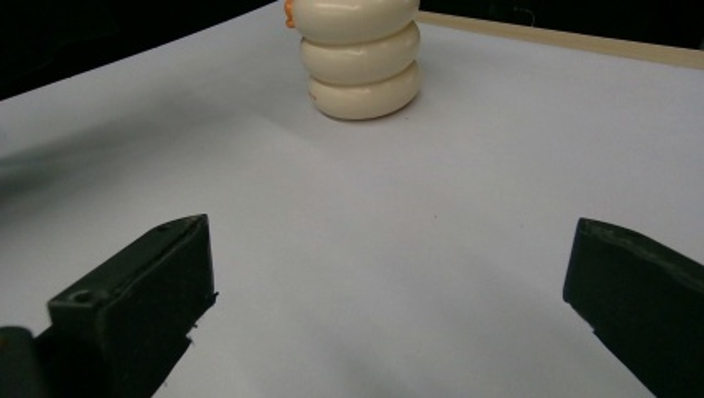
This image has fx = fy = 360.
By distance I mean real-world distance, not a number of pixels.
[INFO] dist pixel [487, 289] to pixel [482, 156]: 0.110m
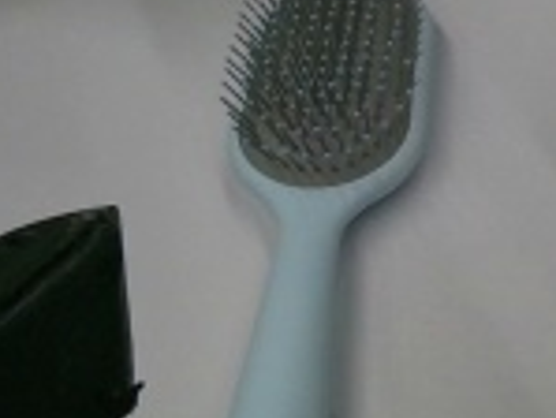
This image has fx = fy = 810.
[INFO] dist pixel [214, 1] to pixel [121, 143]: 0.082m
